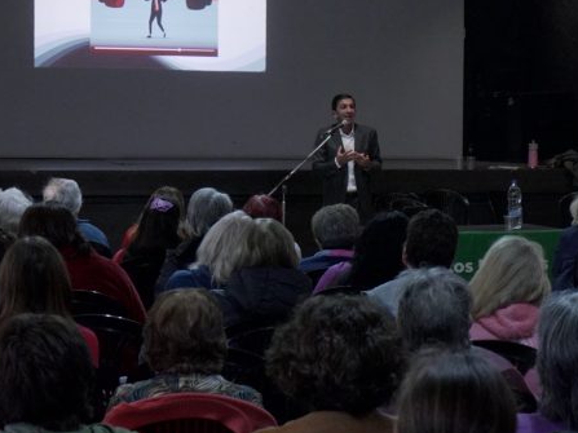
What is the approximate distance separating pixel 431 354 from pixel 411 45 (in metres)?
13.2

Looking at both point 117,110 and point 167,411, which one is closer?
point 167,411

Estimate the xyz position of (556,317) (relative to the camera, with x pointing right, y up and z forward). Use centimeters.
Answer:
(54, -20, 288)

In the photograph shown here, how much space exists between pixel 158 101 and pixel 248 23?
4.09 ft

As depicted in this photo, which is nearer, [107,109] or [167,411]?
[167,411]

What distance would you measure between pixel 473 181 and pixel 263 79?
3.10 metres

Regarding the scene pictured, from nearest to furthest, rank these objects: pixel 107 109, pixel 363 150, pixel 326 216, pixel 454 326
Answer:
pixel 454 326 → pixel 326 216 → pixel 363 150 → pixel 107 109

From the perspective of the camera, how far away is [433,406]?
2.20 metres

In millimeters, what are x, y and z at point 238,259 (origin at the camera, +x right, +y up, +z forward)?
(-170, -145, 4900)

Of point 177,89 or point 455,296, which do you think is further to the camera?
point 177,89

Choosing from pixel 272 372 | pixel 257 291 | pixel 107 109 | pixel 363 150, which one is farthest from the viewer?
pixel 107 109

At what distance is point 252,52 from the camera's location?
14.4m

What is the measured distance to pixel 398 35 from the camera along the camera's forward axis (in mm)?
15437

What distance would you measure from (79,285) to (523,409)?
8.53 ft

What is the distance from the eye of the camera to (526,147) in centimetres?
1509

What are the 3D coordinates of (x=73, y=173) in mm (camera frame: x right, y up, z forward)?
(-1783, 352, 12112)

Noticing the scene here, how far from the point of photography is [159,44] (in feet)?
46.2

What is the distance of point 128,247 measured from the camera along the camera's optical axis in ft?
23.6

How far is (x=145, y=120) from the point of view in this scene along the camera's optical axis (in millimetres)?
14632

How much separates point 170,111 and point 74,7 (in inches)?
57.9

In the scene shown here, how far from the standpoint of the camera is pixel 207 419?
11.0 feet

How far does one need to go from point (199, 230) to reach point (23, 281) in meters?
2.57

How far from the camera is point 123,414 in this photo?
3295 millimetres
